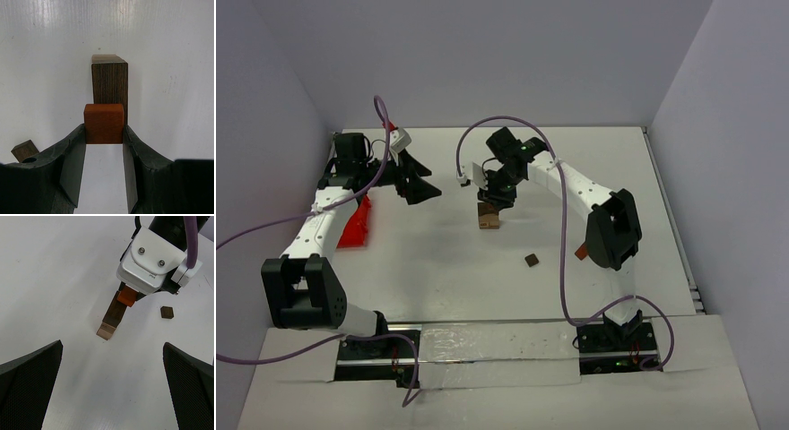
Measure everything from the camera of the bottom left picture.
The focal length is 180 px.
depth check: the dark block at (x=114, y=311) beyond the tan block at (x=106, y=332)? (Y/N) N
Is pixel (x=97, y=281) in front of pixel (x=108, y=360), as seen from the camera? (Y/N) N
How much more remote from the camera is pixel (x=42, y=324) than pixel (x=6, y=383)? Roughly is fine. 300 mm
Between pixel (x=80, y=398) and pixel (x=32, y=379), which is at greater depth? pixel (x=80, y=398)
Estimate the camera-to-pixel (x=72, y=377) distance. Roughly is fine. 351 mm
